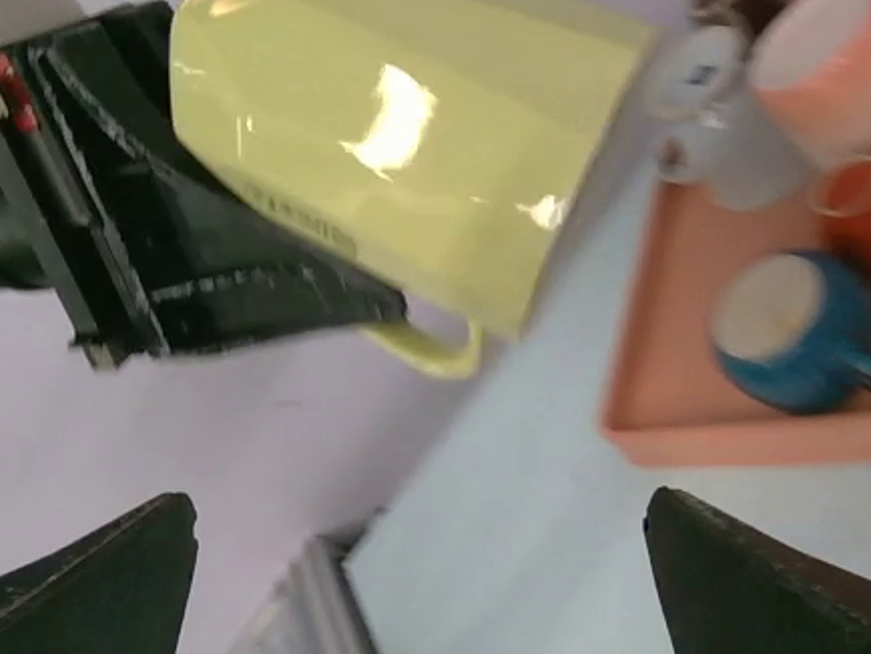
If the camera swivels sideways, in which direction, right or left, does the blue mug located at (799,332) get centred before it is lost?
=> right
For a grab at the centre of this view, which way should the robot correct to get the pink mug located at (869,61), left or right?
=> right
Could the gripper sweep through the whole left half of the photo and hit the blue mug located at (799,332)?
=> no
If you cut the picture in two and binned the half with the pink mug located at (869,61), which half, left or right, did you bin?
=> right
